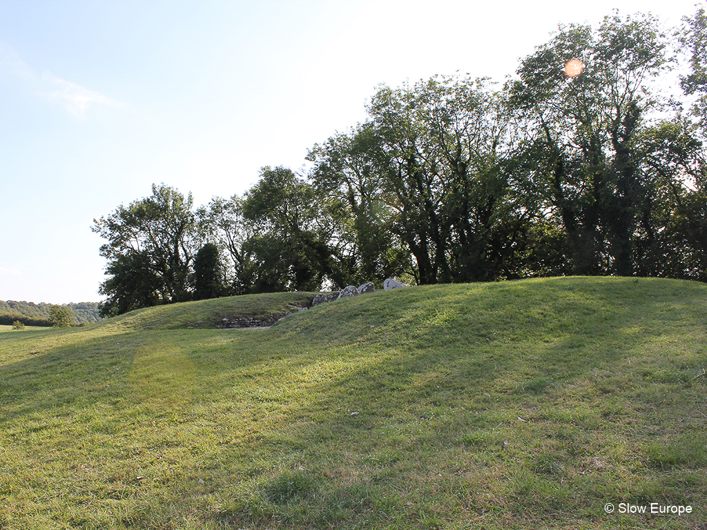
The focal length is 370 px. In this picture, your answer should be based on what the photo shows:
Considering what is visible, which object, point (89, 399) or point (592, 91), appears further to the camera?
point (592, 91)

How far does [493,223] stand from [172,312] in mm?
24140

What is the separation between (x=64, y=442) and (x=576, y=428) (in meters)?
7.40

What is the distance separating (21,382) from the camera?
9094 mm

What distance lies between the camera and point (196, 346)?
500 inches

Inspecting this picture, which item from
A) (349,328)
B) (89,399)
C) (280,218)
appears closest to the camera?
(89,399)

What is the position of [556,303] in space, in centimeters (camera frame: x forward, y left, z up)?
(1236, -681, -131)

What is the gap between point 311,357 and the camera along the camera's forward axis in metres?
10.0

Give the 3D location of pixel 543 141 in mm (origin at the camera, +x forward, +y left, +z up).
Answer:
(27422, -14085, 9159)

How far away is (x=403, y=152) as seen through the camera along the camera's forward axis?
1278 inches

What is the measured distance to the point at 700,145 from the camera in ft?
78.6

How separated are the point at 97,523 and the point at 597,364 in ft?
27.6

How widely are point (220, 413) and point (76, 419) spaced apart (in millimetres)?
2522

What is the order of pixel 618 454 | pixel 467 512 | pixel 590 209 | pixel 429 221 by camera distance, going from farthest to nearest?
1. pixel 429 221
2. pixel 590 209
3. pixel 618 454
4. pixel 467 512

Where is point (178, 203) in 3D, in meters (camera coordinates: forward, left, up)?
(45.78, 21.72, 7.58)

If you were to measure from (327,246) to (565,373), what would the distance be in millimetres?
32938

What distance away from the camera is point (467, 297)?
1359cm

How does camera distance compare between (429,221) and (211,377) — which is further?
(429,221)

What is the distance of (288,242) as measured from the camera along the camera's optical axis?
37.7 m

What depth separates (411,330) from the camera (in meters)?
11.1

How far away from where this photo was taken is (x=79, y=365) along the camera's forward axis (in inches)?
415

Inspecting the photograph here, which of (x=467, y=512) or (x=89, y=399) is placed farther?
(x=89, y=399)

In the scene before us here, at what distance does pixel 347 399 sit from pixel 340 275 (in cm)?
3117
